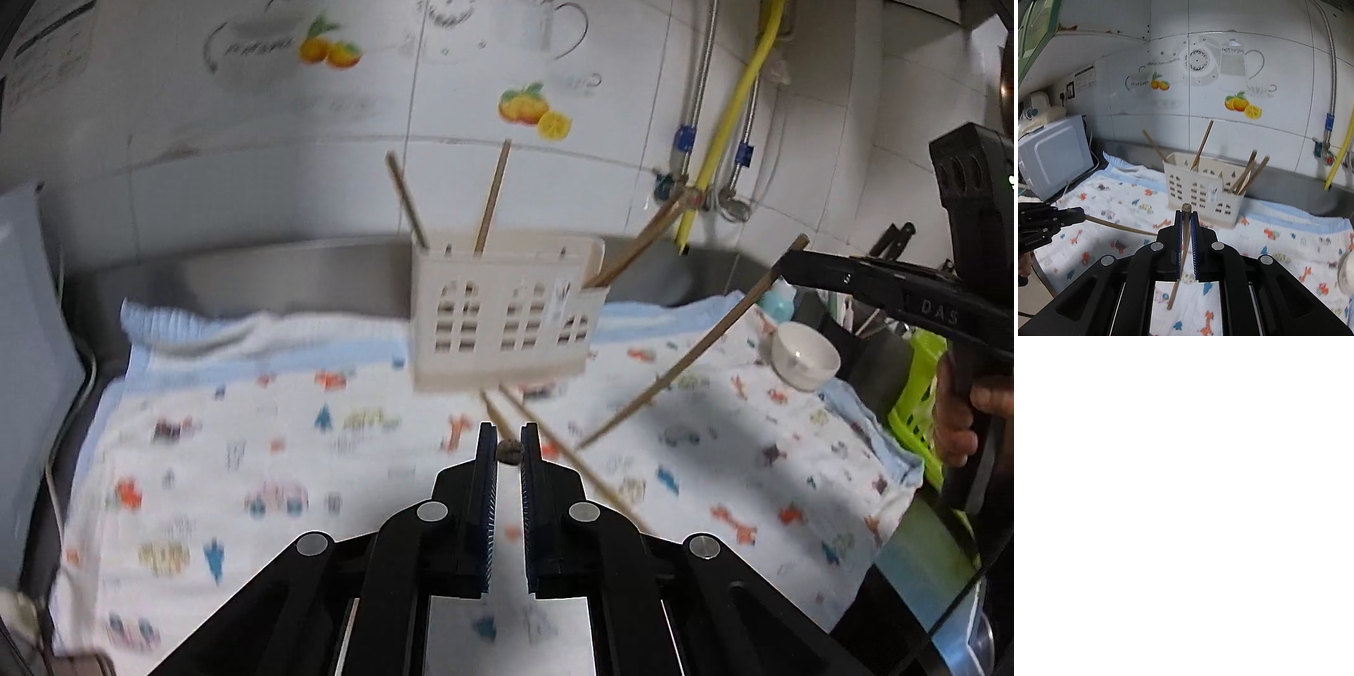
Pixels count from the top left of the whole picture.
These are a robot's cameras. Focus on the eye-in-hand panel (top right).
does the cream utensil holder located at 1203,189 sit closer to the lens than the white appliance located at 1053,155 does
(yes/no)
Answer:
yes
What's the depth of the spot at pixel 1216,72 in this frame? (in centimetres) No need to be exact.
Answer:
35 cm
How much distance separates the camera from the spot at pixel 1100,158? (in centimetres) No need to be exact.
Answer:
67 cm
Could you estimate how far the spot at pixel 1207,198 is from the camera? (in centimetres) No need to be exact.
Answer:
35 cm
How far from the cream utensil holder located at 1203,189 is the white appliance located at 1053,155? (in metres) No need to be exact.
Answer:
0.54 m
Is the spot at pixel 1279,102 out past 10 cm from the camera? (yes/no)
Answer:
yes
